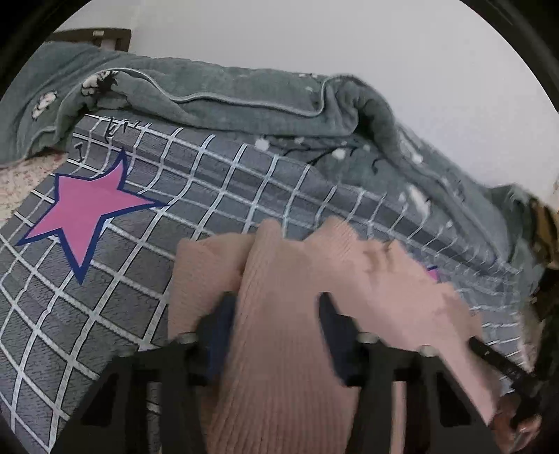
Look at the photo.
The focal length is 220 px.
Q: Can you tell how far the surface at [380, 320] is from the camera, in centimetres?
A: 17.3 centimetres
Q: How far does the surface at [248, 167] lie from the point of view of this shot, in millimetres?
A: 243 millimetres
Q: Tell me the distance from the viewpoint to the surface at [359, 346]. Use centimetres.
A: 7.4 centimetres
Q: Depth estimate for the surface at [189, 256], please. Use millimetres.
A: 130 millimetres
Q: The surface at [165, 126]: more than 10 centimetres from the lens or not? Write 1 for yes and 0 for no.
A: 1
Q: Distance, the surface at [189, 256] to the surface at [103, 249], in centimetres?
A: 9.1 centimetres
